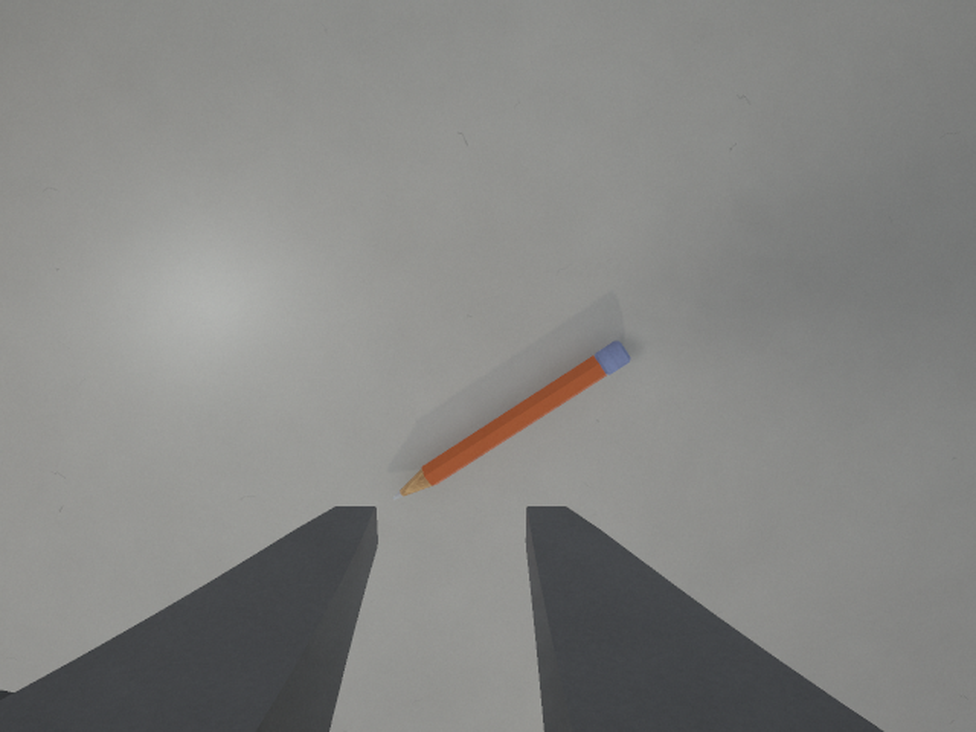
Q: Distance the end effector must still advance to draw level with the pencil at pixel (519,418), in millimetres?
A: 97 millimetres
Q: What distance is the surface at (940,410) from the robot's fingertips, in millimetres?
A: 209 millimetres
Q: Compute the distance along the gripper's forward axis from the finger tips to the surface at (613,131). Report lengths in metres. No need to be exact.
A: 0.10 metres
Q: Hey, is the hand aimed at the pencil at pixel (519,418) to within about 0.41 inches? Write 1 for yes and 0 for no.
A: 0
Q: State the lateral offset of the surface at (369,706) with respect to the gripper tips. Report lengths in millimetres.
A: Left by 45 millimetres
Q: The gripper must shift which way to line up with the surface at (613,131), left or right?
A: Right
